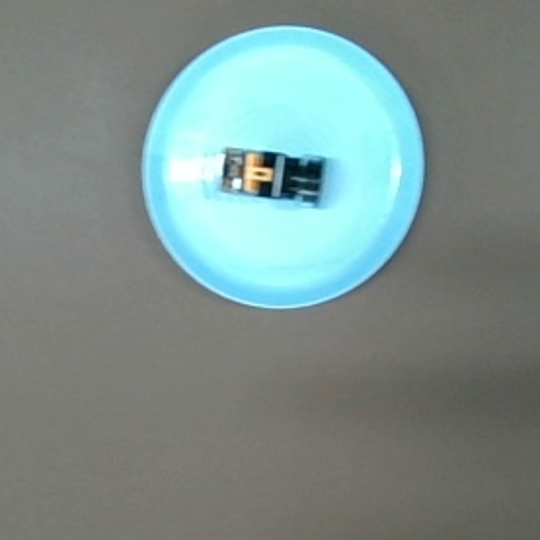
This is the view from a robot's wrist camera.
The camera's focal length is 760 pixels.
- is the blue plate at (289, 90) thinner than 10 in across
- yes
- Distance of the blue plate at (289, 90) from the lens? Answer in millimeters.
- 505 mm
